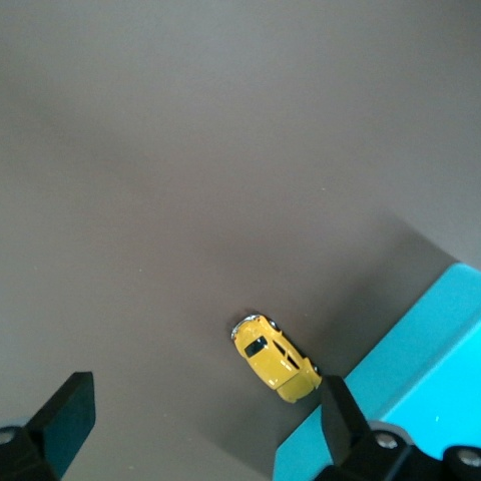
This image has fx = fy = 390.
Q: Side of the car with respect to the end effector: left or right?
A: From what I can see, right.
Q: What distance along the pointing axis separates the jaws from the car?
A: About 0.215 m, forward only.
